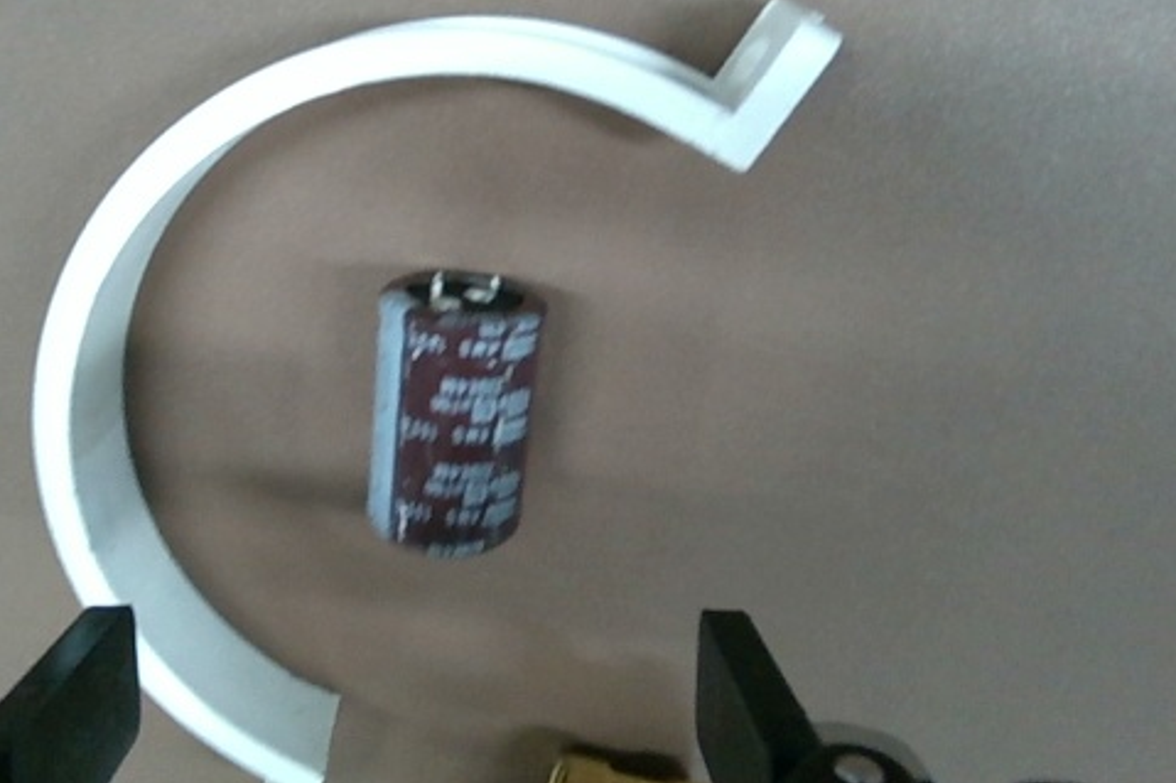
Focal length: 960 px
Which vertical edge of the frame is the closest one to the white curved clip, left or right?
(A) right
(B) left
(B) left
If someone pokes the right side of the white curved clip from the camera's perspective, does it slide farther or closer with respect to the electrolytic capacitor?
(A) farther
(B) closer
(A) farther
